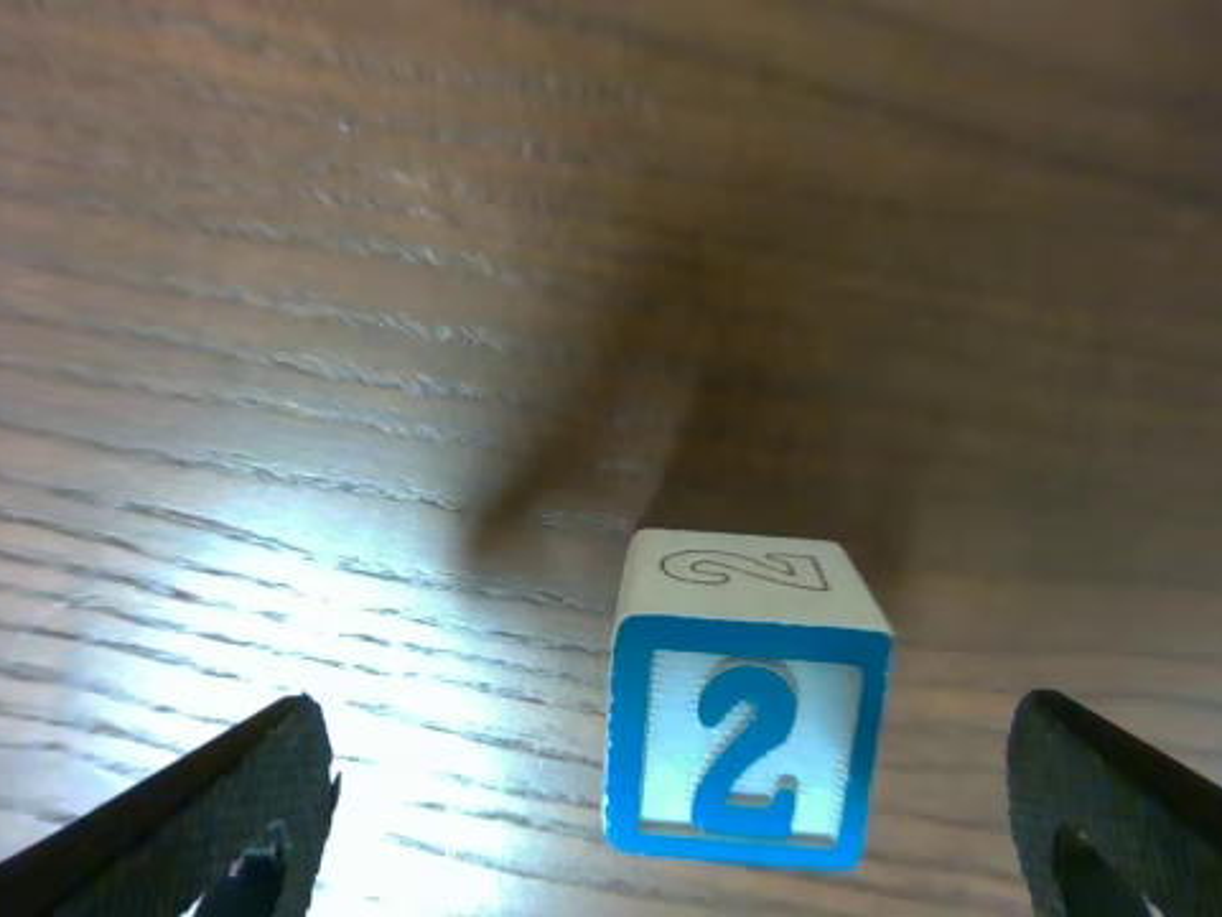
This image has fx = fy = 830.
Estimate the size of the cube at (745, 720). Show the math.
True span ≈ 3.8 cm
Opposite edges: (734, 861), (760, 538)
Span in the image = √((760 - 734)² + (861 - 538)²) = 324 px
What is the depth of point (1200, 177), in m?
0.106
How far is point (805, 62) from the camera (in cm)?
10.5
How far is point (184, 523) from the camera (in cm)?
12.1
